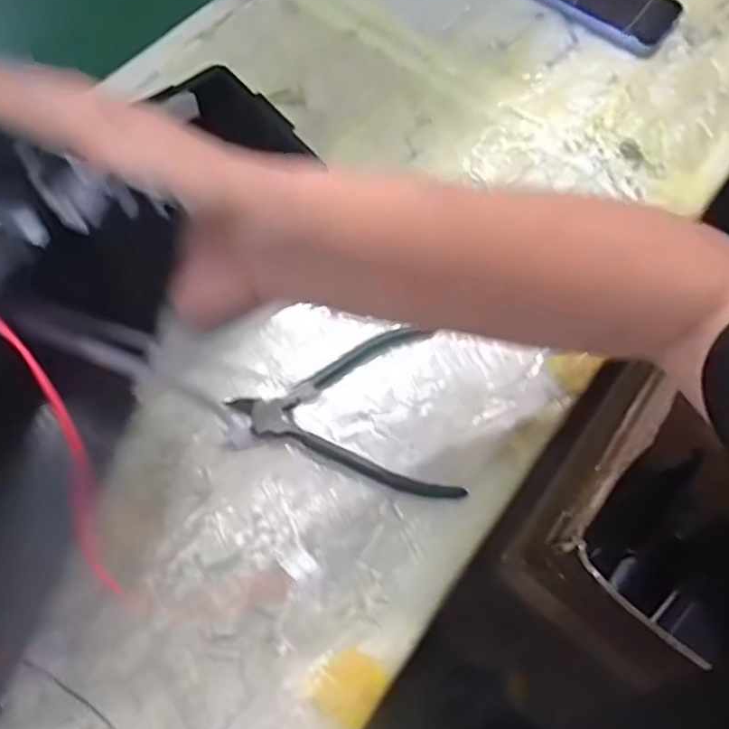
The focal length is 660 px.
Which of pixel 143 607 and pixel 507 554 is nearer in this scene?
pixel 143 607

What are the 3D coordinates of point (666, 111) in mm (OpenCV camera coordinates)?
(249, -210, 569)

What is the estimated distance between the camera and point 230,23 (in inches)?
21.09

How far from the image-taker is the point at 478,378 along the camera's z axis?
0.442 metres

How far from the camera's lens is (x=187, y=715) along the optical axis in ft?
1.111

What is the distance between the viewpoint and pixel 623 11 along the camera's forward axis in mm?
609

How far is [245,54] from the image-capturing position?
0.522 m

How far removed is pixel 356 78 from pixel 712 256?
1.123 ft

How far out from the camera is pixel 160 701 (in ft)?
1.114

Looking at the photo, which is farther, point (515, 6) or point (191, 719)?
point (515, 6)

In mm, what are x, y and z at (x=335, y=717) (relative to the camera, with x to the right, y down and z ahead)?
(-16, 185, 346)

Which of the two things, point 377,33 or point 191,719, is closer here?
point 191,719

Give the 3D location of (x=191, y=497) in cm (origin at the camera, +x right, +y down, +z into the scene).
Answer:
(-10.2, 7.8, 38.1)

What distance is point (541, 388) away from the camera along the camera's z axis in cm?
44.4

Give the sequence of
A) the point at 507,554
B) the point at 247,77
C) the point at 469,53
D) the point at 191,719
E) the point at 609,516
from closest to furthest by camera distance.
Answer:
the point at 191,719 → the point at 247,77 → the point at 469,53 → the point at 507,554 → the point at 609,516

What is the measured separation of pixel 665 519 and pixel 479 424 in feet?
2.286

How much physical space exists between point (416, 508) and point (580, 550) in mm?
242

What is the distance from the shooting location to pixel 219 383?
40.9 centimetres

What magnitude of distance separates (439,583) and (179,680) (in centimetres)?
15.3

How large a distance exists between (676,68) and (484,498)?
17.17 inches

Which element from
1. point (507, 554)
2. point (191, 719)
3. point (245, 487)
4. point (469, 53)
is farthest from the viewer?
point (507, 554)

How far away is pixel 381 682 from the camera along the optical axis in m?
0.357

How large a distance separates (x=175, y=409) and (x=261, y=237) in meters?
0.209
